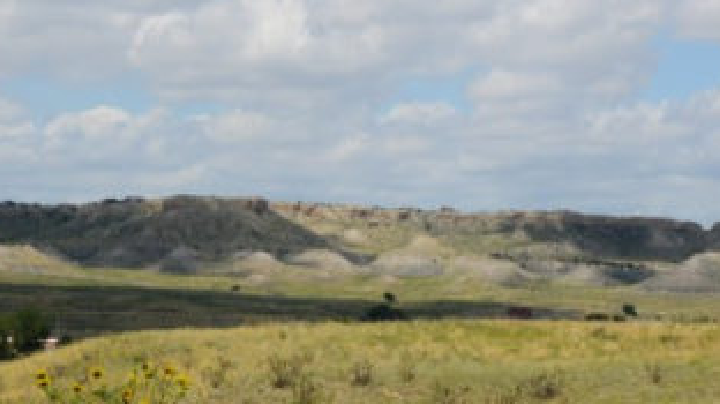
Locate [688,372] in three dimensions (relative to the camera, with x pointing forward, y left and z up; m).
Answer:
(43.87, -9.63, -5.01)

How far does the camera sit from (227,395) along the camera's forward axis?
41.1 m

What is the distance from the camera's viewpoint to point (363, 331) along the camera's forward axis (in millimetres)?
57429

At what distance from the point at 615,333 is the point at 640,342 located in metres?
2.99

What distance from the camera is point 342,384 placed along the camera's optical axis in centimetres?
4247

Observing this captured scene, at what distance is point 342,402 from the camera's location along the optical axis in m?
39.2

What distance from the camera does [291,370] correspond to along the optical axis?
145 ft

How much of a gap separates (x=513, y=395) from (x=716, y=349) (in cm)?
1705

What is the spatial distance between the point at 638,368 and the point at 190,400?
13.7 metres

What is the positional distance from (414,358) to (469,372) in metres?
5.27

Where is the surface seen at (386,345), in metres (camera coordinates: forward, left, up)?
(53.89, -0.95, -5.19)

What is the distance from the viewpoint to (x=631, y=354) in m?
51.8

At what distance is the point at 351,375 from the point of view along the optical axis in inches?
1725

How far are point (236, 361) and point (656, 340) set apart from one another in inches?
628

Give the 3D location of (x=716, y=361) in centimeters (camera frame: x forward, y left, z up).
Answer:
(4812, -1145, -512)

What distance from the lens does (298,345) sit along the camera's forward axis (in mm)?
51980

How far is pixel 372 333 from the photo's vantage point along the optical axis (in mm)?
56847
